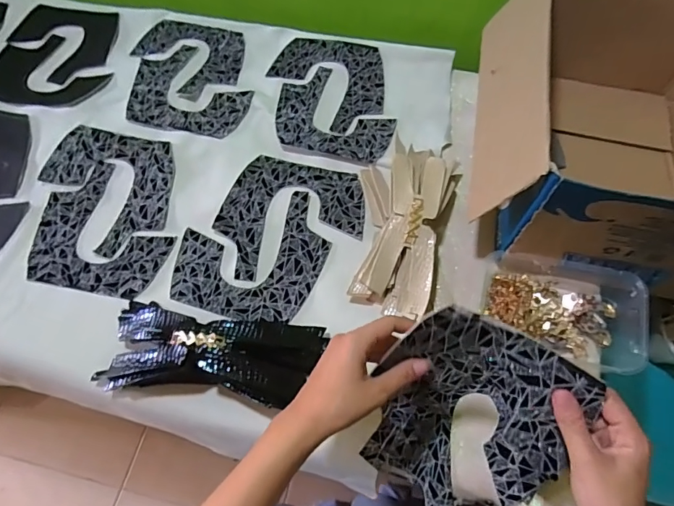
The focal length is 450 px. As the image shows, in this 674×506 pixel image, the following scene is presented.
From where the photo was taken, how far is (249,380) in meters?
0.46

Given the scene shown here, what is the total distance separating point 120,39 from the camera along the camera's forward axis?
0.74m

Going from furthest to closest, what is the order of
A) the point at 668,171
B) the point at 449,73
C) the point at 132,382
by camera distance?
the point at 449,73
the point at 668,171
the point at 132,382

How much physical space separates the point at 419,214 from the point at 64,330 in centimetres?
44.9

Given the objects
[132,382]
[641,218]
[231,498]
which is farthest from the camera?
[132,382]

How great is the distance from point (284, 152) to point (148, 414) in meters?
0.38

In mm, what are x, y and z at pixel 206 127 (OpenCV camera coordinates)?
(-191, -183, 652)

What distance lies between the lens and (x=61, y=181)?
0.62m

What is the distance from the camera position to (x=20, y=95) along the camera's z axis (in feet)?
2.20

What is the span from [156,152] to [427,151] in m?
0.38

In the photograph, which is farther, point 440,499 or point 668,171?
point 668,171

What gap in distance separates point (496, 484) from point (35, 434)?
3.981ft

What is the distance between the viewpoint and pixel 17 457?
1131 mm

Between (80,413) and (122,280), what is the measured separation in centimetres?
84.2

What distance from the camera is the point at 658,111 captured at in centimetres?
66.6

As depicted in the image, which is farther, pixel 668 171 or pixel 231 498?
pixel 668 171

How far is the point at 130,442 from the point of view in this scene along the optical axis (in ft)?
3.71

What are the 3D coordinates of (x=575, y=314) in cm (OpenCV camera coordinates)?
(27.1, 7.0, 50.7)

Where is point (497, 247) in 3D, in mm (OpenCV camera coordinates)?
(200, -7, 555)

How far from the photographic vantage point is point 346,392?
1.151ft

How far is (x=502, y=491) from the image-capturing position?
448mm

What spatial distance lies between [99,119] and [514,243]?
59.5 centimetres
